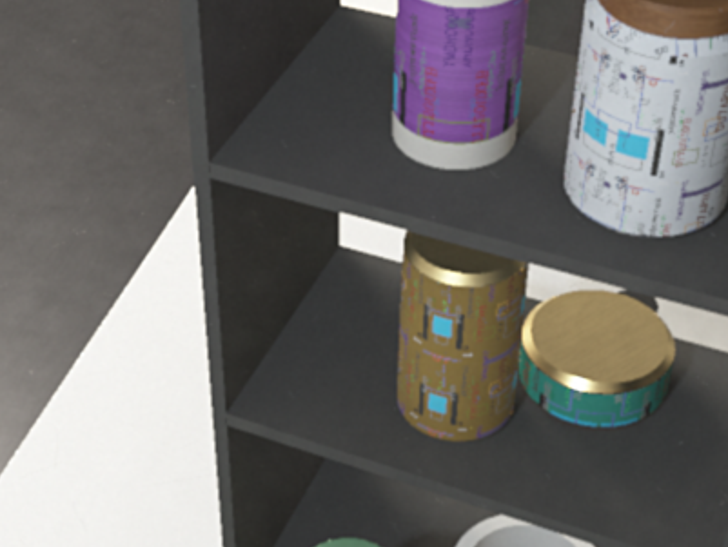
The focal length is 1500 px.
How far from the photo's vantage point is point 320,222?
0.917 m

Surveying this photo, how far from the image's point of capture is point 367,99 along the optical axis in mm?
779

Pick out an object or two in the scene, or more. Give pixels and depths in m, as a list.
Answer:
- jar (663, 82): 0.635 m
- bottle (460, 29): 0.683 m

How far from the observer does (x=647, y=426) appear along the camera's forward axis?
84.9 cm

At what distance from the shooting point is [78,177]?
2379 millimetres

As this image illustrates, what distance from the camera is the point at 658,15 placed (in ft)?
2.032

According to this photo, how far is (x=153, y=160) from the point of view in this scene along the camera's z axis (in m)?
2.414

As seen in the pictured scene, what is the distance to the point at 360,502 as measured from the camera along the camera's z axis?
3.389ft
